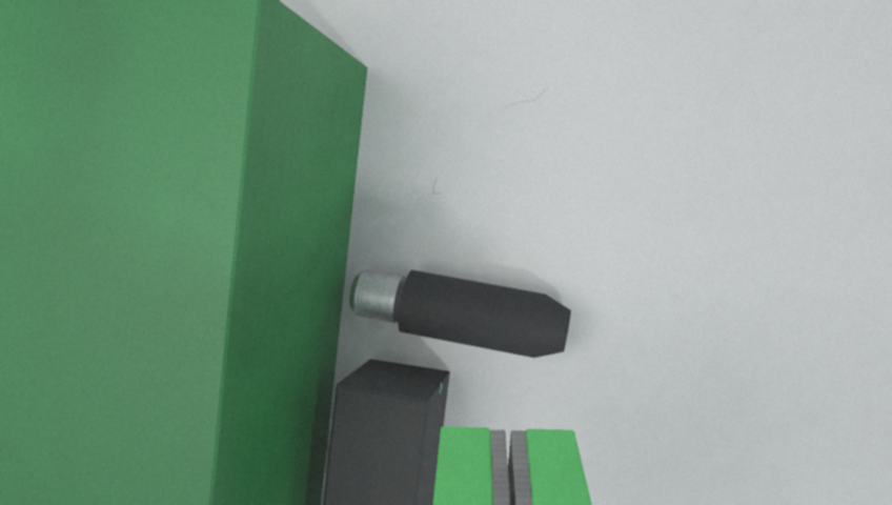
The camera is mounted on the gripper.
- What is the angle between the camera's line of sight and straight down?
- 9°.
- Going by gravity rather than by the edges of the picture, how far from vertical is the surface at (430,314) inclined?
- 84°.
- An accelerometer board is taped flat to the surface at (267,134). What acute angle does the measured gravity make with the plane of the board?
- 0°.
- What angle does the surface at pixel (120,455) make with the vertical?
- 90°.
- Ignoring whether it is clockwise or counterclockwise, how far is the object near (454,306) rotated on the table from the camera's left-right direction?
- 9°.
